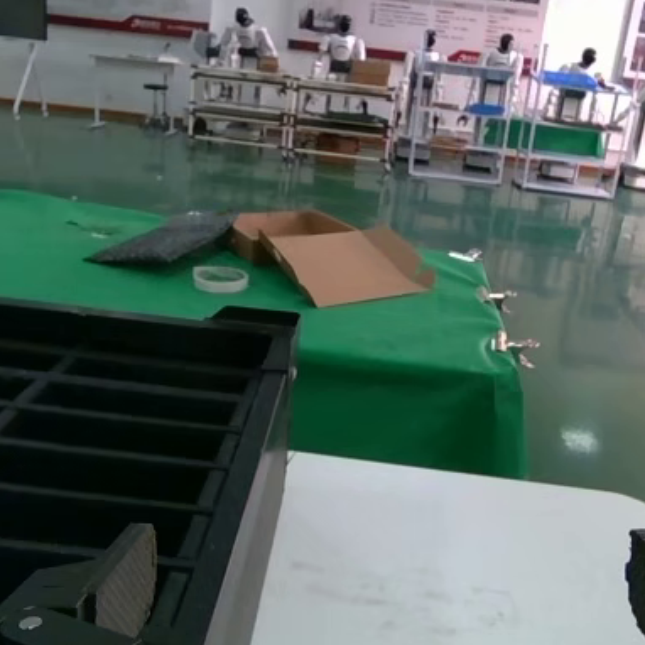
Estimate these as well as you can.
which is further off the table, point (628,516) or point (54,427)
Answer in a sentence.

Point (54,427) is higher.

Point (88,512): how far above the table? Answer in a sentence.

Its height is 12.1 centimetres.

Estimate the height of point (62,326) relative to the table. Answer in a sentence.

Its height is 14.5 centimetres.

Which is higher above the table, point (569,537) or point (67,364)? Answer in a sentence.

Point (67,364) is higher.

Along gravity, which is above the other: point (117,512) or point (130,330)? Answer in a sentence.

It's point (130,330).

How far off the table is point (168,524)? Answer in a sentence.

It's 12.0 centimetres up.

